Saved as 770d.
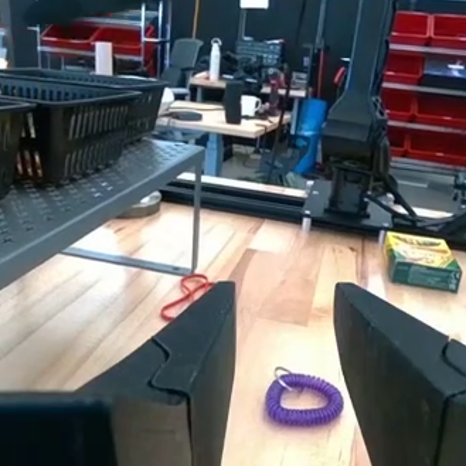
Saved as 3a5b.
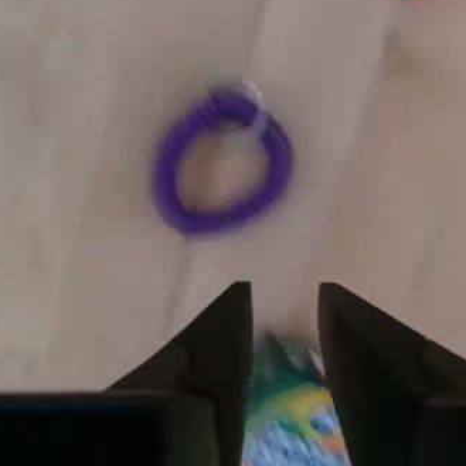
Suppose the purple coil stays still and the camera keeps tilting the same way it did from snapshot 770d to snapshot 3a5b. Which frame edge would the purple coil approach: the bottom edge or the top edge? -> the top edge
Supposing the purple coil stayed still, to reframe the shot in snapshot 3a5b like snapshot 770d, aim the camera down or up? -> up
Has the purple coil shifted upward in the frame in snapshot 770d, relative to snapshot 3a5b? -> no
